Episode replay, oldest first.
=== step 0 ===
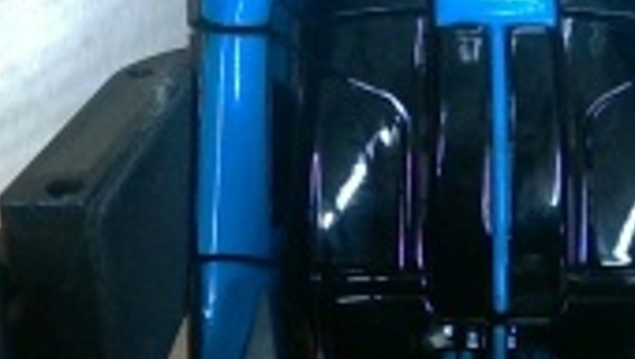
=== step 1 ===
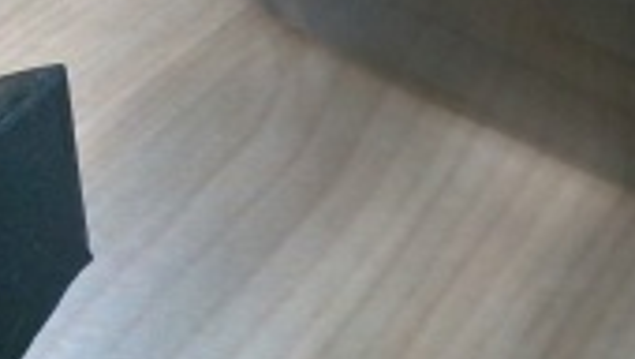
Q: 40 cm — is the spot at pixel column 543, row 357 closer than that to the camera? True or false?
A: true
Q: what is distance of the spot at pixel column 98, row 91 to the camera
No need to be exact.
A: 17 cm
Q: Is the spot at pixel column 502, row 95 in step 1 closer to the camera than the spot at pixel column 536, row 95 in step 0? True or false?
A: false
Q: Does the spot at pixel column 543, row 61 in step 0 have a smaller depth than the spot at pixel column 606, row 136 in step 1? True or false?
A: true
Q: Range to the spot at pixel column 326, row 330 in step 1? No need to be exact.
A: 15 cm
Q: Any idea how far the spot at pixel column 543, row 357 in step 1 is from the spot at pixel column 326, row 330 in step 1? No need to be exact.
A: 4 cm
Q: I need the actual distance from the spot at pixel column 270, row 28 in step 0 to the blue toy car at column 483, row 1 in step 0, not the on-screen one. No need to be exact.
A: 2 cm
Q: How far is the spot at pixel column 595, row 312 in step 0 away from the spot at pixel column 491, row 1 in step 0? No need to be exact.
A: 3 cm
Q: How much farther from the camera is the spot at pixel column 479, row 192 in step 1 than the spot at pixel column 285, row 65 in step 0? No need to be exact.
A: 7 cm
